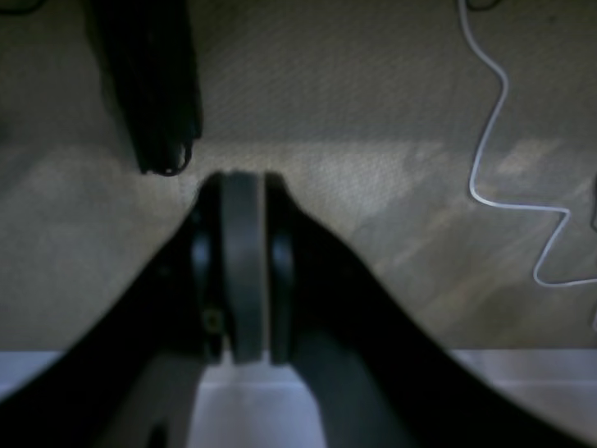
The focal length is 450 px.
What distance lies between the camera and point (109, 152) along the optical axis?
71.5cm

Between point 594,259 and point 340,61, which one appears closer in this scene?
point 340,61

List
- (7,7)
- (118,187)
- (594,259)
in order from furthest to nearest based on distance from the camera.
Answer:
(594,259), (118,187), (7,7)

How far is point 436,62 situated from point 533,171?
311 millimetres

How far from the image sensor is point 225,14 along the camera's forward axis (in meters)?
0.596

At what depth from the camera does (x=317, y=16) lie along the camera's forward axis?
61.4 centimetres

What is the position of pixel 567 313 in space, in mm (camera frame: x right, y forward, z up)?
(672, 1186, -228)

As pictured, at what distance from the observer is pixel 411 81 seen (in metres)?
0.695

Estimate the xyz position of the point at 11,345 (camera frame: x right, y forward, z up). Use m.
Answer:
(-0.711, 1.042, -0.302)

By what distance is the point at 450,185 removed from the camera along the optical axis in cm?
84.8

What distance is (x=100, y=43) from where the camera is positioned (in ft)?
1.976

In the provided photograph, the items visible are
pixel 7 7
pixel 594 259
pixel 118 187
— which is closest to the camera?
pixel 7 7

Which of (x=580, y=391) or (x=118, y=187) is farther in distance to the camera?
(x=580, y=391)

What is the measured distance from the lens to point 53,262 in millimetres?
867

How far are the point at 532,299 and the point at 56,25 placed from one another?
1127mm

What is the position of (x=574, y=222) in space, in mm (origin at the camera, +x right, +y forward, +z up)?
(549, 953, 1)

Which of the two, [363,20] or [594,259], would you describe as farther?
[594,259]

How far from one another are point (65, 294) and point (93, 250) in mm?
165

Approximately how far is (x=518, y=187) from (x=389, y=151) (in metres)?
0.273

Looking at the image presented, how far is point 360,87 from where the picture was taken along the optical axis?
691 mm

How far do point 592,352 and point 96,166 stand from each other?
1.397 metres

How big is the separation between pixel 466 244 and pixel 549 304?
36.3cm

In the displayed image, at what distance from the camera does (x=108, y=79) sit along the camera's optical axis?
63.5cm
